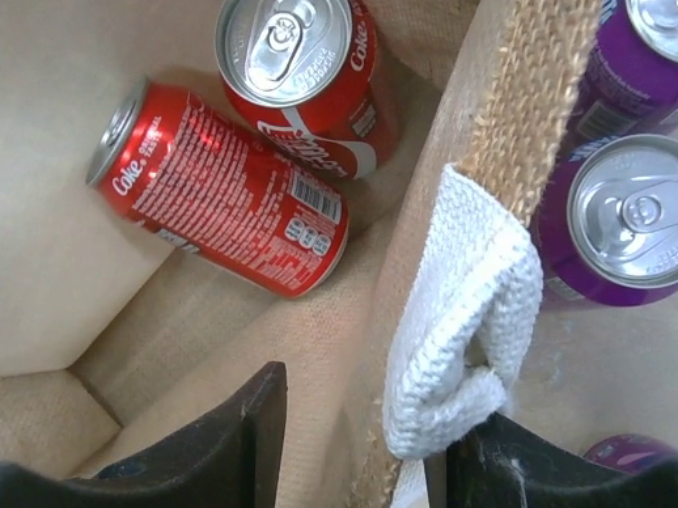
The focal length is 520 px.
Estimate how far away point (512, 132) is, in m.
0.086
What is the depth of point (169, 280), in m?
0.308
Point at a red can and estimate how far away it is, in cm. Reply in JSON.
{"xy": [179, 170], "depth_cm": 20.0}
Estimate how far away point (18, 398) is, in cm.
26.1
